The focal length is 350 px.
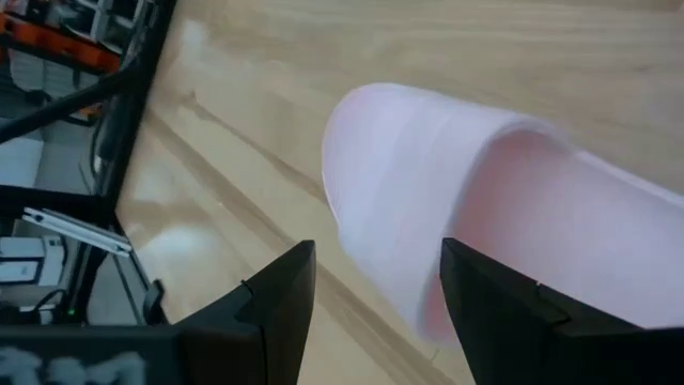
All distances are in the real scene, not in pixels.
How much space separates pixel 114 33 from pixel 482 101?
7.268 ft

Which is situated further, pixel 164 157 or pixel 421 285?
pixel 164 157

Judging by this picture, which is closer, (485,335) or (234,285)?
(485,335)

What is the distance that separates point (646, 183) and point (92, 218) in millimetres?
657

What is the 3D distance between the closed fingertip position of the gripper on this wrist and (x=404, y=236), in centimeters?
2.9

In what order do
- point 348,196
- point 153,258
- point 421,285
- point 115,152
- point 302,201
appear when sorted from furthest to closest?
point 115,152
point 153,258
point 302,201
point 348,196
point 421,285

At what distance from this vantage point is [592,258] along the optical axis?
0.451ft

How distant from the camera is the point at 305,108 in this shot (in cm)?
27.8

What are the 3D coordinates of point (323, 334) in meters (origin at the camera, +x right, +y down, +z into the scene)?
(-0.014, 0.097, 0.239)

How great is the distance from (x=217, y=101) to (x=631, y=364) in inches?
15.68

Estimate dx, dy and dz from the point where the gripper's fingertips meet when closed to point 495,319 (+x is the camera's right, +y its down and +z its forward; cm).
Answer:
(2.2, 0.8, -3.5)

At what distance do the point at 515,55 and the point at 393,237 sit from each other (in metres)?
0.117

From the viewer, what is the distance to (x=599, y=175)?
142 mm

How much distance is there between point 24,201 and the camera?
48.4cm

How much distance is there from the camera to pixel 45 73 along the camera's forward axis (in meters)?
2.026

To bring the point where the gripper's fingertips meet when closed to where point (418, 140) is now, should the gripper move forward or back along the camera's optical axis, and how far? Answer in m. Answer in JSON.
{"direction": "forward", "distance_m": 0.029}

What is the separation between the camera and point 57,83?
2.087 meters

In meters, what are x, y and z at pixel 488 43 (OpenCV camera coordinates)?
(0.078, -0.081, 0.184)

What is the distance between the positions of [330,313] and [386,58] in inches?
6.93

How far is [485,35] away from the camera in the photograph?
0.608ft

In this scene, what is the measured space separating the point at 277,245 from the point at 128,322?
1.112ft

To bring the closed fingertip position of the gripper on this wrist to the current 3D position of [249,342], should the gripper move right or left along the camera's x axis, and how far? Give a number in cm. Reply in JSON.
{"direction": "left", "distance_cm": 2.5}

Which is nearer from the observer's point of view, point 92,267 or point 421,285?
point 421,285

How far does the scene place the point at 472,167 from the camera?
0.120 meters

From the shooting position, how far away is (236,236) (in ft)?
1.054

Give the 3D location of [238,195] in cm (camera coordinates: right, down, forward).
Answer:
(-9.9, 0.1, 32.6)

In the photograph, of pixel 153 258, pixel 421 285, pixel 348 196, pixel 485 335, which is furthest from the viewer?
pixel 153 258
